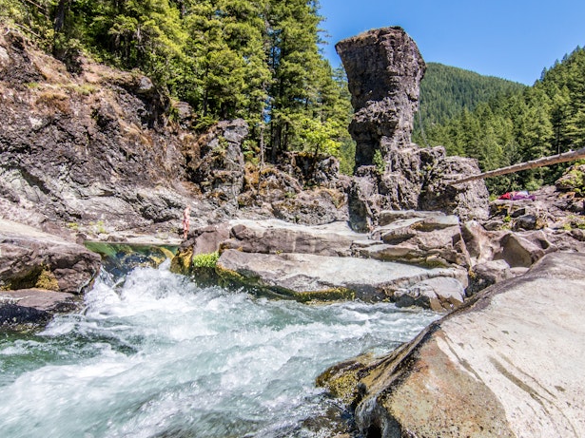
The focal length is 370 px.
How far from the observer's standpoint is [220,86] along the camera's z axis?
29261 millimetres

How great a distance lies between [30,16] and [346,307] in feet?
86.7

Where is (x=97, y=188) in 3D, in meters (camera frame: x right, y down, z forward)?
(-11.47, -1.72, 21.63)

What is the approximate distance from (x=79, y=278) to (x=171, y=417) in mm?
5797

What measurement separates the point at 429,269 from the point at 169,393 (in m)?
7.51

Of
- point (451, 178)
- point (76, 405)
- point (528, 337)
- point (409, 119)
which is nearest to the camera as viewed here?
point (528, 337)

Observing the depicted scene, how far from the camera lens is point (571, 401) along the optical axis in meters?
2.34

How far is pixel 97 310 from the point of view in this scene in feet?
24.3

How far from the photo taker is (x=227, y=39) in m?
31.2

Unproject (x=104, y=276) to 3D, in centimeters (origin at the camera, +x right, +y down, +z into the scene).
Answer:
(-465, 143, 890)

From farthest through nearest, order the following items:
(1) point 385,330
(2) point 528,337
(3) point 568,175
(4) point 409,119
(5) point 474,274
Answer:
(4) point 409,119
(3) point 568,175
(5) point 474,274
(1) point 385,330
(2) point 528,337

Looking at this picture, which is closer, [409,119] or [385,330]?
[385,330]

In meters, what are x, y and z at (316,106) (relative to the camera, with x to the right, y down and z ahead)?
(2.05, -9.89, 34.32)

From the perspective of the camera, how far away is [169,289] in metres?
9.54

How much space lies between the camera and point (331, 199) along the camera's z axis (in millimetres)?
29865

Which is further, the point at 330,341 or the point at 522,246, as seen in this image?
the point at 522,246

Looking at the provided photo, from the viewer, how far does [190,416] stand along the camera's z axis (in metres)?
3.36

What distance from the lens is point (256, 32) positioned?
1211 inches

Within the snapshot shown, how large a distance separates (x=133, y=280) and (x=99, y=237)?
11508 mm

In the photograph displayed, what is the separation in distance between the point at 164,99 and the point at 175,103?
1673 mm

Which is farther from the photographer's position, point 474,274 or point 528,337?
point 474,274

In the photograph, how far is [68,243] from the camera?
846 centimetres

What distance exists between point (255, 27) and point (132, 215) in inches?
747
